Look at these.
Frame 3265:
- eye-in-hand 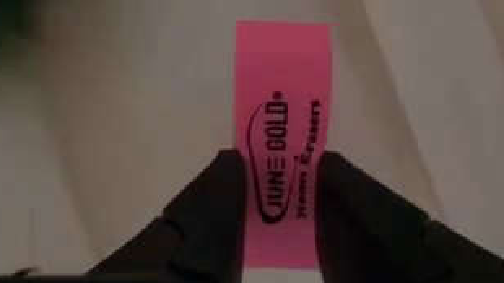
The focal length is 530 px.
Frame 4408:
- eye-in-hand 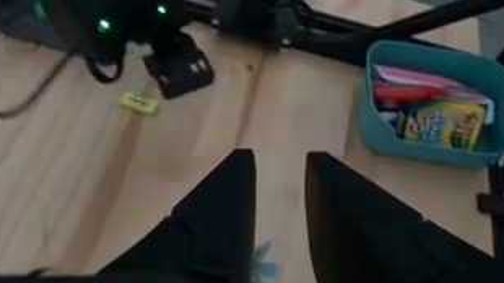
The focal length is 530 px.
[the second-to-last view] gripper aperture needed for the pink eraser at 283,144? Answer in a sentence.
To fit around the pink eraser at 283,144, the fingers should spread 1.7 cm.
